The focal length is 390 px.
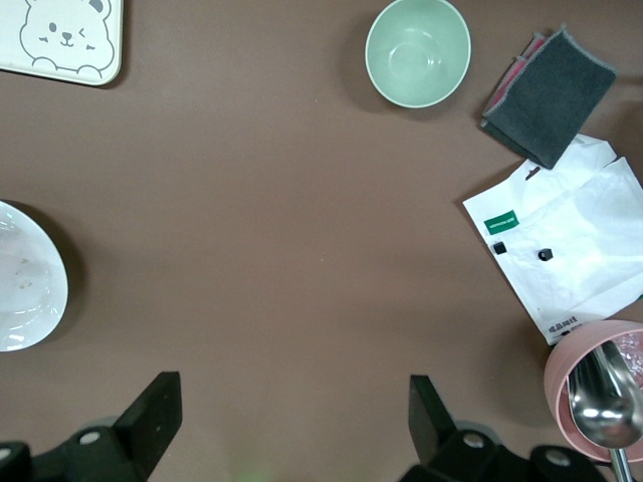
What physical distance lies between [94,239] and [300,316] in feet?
1.034

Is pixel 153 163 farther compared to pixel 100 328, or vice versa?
pixel 100 328

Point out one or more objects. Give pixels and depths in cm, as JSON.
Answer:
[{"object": "pink cup", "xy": [563, 374], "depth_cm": 51.0}]

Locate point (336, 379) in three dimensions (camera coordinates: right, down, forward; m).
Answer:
(0.019, 0.212, 0.603)

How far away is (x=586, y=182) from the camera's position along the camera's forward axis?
1.724 ft

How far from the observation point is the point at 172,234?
54.8 centimetres

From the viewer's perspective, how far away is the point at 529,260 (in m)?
0.553

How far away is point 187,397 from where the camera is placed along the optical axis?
24.08 inches

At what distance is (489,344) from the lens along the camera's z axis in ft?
1.931

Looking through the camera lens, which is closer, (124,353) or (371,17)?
(371,17)

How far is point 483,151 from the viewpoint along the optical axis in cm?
52.0

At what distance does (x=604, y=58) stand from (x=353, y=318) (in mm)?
477

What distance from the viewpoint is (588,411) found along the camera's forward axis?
1.793ft

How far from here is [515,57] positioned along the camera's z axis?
0.492 meters

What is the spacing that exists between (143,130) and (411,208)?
37.6 cm

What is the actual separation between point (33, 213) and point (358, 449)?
0.608 metres

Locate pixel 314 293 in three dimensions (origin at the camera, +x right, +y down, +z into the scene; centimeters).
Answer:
(-1.3, 7.5, 56.9)

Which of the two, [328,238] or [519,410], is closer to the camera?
[328,238]
